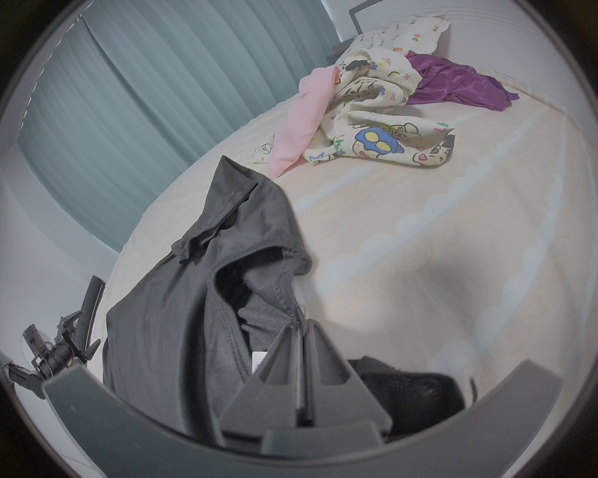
what depth is the surface at column 199, row 157 at
Answer: 45.8 inches
At what distance from the camera does the surface at column 223, row 252 appear?
Answer: 5.8 inches
distance camera the surface at column 358, row 280
Answer: 3.6 inches
So which is further, the surface at column 412, row 303 or the surface at column 254, row 265?
Answer: the surface at column 254, row 265
